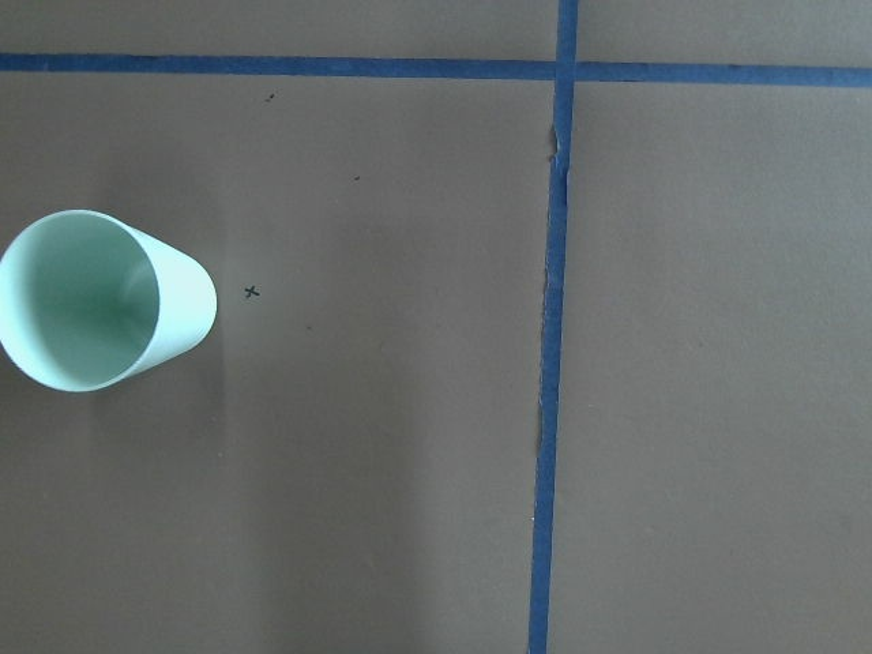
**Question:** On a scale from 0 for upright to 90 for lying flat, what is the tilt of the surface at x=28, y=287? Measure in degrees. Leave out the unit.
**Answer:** 9

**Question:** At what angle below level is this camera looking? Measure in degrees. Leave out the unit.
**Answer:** 86

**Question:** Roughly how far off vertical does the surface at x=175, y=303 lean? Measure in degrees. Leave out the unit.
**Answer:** 7

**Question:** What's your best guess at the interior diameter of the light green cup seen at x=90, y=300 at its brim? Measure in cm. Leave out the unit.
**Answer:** 7.0

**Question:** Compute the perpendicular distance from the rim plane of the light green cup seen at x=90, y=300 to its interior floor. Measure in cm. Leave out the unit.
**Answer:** 7.9

